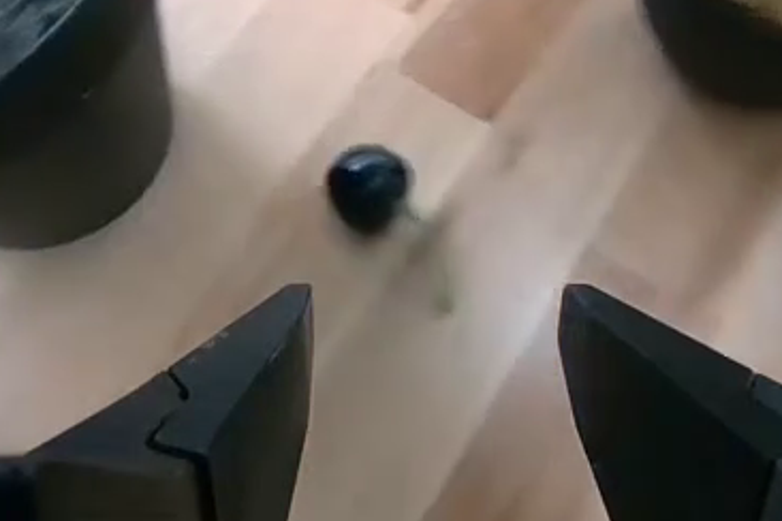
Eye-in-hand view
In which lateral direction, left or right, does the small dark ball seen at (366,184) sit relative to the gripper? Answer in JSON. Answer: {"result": "left"}
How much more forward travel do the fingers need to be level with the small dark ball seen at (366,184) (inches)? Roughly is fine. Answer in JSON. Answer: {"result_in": 4}
